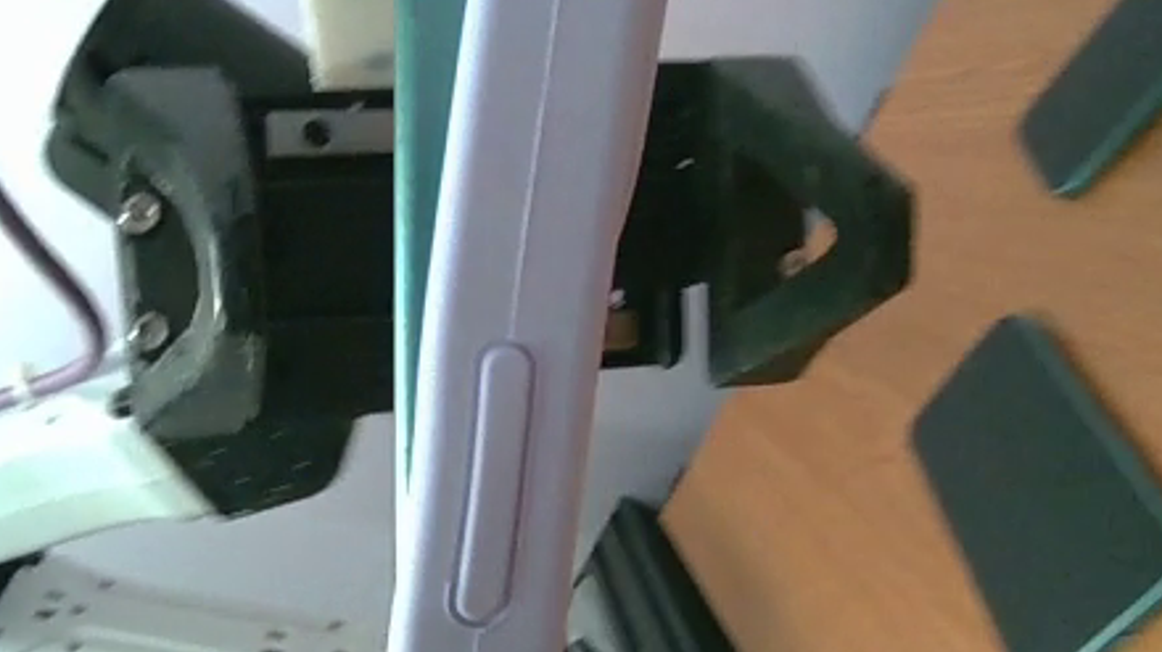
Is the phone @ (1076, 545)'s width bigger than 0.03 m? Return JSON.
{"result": true}
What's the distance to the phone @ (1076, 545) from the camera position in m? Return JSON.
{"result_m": 0.330}
